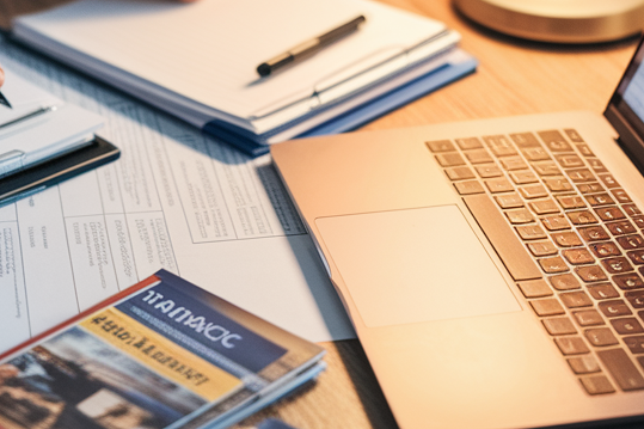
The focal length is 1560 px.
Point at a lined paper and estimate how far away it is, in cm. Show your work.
Pixel: (234, 42)
Opposite edges: (17, 36), (452, 46)
Apparent span = √((452 − 17)² + (46 − 36)²) = 435 px
Real span ≈ 29.1 cm
Depth = focal length × real span ÷ apparent span = 1560 × 29.1 ÷ 435 = 104.4 cm
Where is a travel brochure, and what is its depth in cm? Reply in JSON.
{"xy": [96, 402], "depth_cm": 73.3}
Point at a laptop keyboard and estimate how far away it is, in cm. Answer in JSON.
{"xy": [593, 264], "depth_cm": 82.2}
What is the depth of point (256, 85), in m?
0.987
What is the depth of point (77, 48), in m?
1.041
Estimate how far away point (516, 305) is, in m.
0.796
